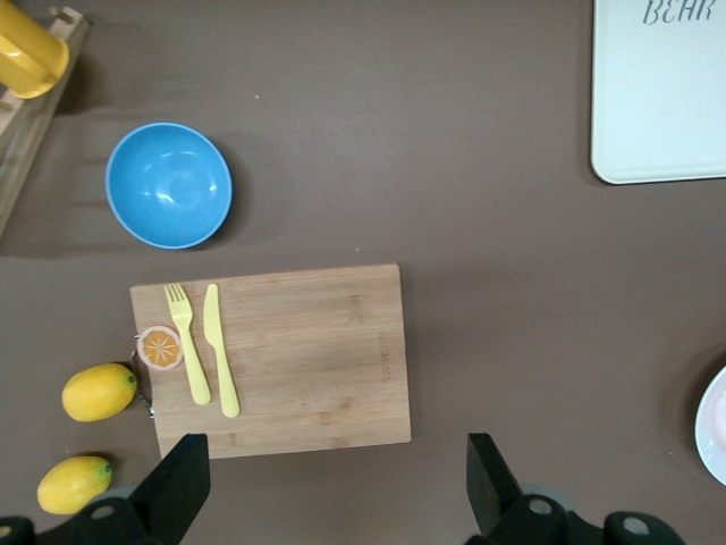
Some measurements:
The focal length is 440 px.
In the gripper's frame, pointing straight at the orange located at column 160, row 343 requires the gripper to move down.
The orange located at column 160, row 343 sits 44.9 centimetres from the gripper's fingertips.
